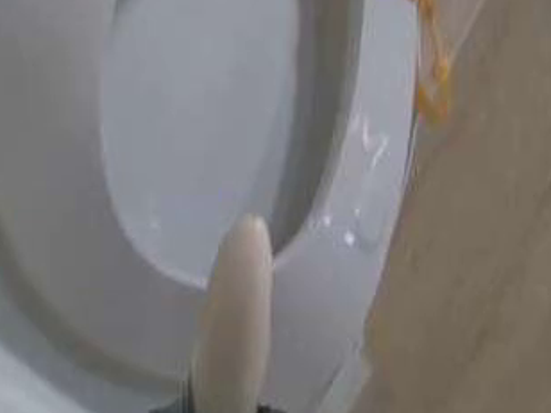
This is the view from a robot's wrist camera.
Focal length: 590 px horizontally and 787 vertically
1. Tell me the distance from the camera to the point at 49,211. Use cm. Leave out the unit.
36.3
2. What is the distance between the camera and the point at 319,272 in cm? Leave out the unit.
45.8
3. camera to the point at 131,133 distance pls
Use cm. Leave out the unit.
44.4
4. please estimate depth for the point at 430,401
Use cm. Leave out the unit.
78.2
